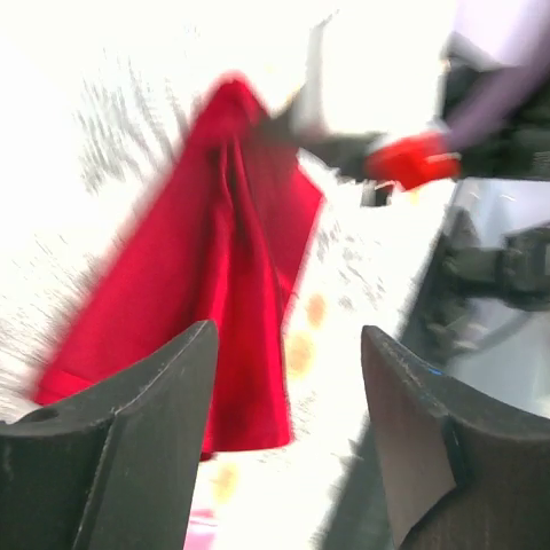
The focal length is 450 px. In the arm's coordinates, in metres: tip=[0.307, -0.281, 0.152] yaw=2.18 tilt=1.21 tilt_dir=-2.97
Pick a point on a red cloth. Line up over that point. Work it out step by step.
Red cloth: pixel (214, 252)
Where the gripper would land: (103, 334)
Error right in the image ≈ 0.055 m
Error up in the image ≈ 0.048 m
Image right, in the arm's axes = (cos(yaw), sin(yaw)) = (cos(2.18), sin(2.18)) = (-0.572, 0.820)
Image up, in the arm's axes = (-sin(yaw), cos(yaw)) = (-0.820, -0.572)
Move = error right · image right + error up · image up = 0.055 · (-0.572, 0.820) + 0.048 · (-0.820, -0.572) = (-0.071, 0.018) m
New position = tip + move = (0.307, -0.281) + (-0.071, 0.018) = (0.236, -0.263) m
Length of the move = √((-0.071)² + 0.018²) = 0.073 m
Already lined up (within 0.02 m)? 0.073 ≥ 0.02, so no
